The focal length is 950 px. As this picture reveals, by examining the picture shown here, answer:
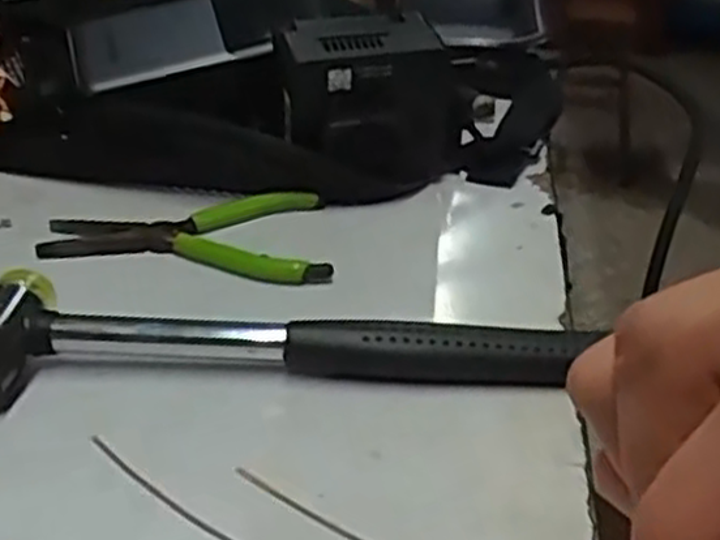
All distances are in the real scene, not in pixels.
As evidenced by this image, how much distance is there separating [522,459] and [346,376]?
0.221 feet

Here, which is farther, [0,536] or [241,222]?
[241,222]

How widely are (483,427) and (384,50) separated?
0.20 m

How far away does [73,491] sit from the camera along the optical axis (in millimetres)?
271

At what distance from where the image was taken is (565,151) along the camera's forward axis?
2392 mm

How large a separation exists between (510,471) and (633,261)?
1819 millimetres

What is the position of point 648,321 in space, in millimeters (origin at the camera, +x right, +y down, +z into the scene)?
(45, 8, 144)

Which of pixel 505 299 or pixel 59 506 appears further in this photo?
pixel 505 299

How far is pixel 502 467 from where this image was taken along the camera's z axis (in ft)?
0.93

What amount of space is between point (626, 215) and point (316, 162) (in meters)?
1.76

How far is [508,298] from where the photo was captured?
38.1 cm

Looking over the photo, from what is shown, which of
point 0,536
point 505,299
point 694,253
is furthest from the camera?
point 694,253

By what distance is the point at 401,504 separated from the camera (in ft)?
0.89

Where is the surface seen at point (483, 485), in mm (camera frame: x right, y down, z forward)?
(36, 63, 277)

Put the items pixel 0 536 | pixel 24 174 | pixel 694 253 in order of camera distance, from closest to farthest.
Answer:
pixel 0 536, pixel 24 174, pixel 694 253

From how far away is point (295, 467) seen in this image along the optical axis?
28.0 cm

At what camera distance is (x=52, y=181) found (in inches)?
18.56

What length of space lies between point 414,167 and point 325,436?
0.20m

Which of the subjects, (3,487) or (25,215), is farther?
(25,215)

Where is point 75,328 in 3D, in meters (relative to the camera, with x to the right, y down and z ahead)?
(-0.093, 0.019, 0.319)

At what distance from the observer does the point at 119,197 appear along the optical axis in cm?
46.2

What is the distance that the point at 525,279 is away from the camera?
39.3cm

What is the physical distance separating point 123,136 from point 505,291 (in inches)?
7.87
